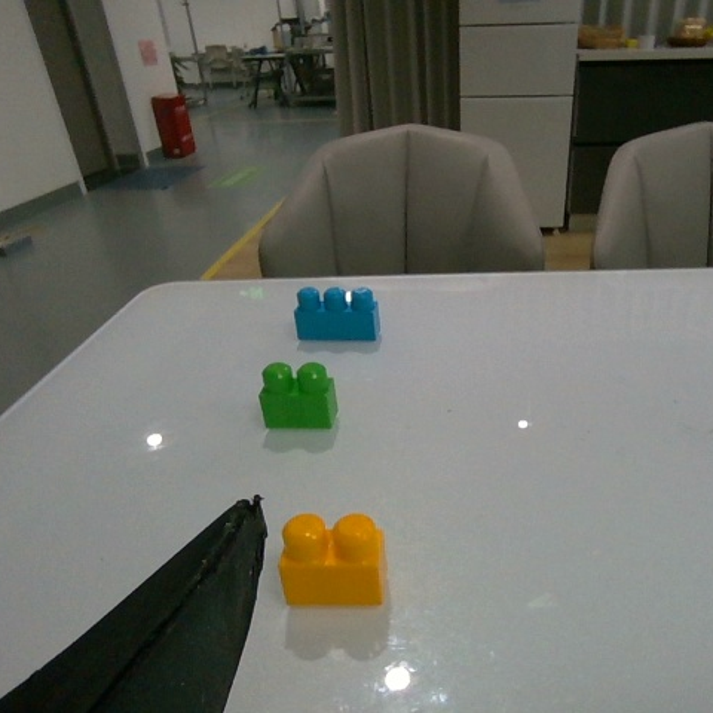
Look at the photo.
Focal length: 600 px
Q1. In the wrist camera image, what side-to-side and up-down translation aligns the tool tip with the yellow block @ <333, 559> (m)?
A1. 0.071m to the left / 0.217m down

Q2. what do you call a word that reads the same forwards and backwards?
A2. a palindrome

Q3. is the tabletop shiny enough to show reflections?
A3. yes, you can see lights and faint reflections on it.

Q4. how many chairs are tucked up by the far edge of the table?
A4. two chairs

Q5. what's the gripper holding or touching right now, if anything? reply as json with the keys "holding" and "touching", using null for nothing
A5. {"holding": null, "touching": null}

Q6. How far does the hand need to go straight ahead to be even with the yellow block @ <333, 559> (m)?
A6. around 0.179m

